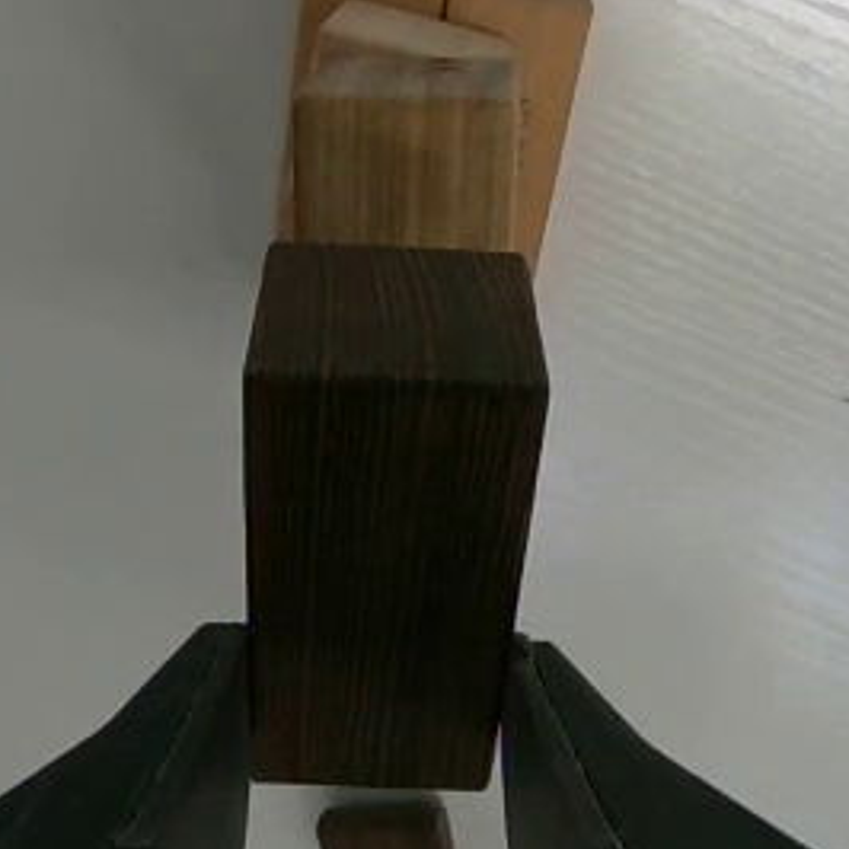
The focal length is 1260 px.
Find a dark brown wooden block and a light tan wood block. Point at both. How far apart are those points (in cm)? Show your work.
Dark brown wooden block: pixel (394, 378), depth ≈ 12.0 cm
Light tan wood block: pixel (403, 138), depth ≈ 16.4 cm
Gap across the image ≈ 3.5 cm
Depth gap = 16.4 - 12.0 = 4.4 cm
Total distance = √(gap across the image² + depth gap²) = √(3.5² + 4.4²) = 5.6 cm
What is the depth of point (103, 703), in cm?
31.3
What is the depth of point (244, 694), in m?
0.13
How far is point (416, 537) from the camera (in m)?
0.13
